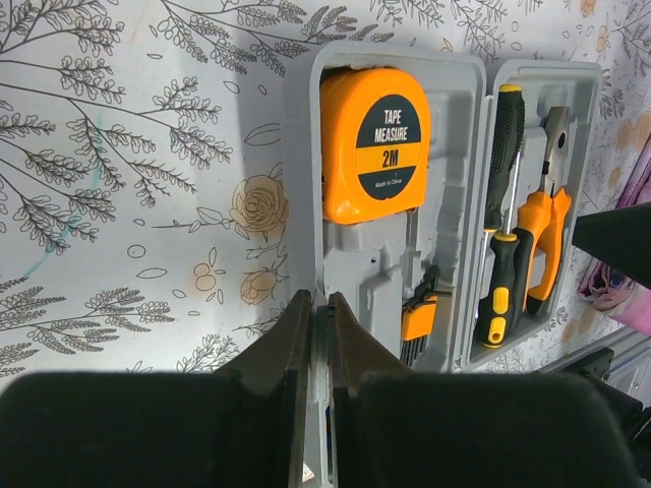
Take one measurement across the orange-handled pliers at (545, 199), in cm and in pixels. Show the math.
Actual size ≈ 15.4 cm
Endpoints: (525, 308), (563, 107)
Size in the image = √((563 - 525)² + (308 - 107)²) = 205 px
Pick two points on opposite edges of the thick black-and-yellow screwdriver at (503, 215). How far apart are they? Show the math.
Actual size ≈ 17.2 cm
Endpoints: (492, 347), (514, 85)
Size in the image = √((514 - 492)² + (347 - 85)²) = 263 px
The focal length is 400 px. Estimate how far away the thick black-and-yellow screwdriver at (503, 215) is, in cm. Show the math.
Depth = focal length · actual size / size in the image = 400 · 17.2 / 263 = 26.2 cm
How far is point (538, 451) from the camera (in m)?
0.03
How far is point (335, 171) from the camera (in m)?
0.14
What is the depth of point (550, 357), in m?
0.41
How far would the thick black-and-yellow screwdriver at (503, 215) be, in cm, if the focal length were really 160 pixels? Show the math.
Depth = focal length · actual size / size in the image = 160 · 17.2 / 263 = 10.5 cm
